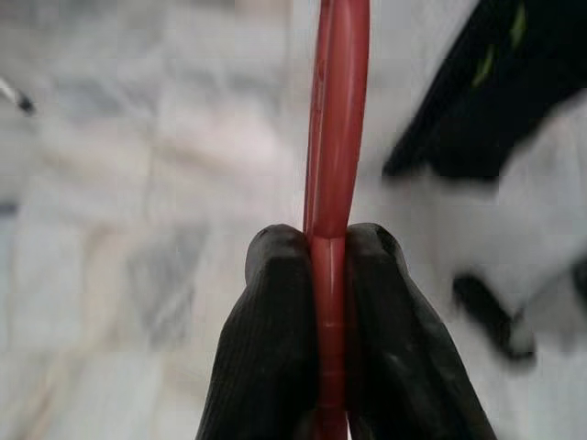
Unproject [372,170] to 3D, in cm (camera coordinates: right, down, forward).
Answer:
(16.4, -10.1, 78.3)

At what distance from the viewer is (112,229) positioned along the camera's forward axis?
0.787 m

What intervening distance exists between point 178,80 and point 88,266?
45.3 centimetres

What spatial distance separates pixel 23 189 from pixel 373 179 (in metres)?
0.763

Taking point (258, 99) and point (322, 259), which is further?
point (258, 99)

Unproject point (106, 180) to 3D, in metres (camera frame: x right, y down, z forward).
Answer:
(-0.407, -0.085, 0.811)

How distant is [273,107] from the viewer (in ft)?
2.699

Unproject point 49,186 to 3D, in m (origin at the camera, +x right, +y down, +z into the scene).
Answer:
(-0.536, -0.071, 0.818)

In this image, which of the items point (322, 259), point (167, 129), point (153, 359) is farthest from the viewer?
point (167, 129)

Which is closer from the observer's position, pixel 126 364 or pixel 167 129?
pixel 126 364

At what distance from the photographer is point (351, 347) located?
6.7cm

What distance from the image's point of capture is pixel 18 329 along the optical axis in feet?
2.498

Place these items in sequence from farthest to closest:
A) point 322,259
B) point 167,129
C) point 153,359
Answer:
point 167,129 → point 153,359 → point 322,259

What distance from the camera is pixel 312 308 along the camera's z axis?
63 millimetres

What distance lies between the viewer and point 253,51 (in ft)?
2.816

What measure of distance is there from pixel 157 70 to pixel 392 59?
0.538 metres

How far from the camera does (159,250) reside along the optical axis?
0.766m

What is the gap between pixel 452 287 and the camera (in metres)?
0.726

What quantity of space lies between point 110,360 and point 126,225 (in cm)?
27.0

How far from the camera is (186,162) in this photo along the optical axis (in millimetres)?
807

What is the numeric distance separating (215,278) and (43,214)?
411 millimetres

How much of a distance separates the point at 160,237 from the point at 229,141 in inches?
9.85

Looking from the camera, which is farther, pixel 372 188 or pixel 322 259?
pixel 372 188
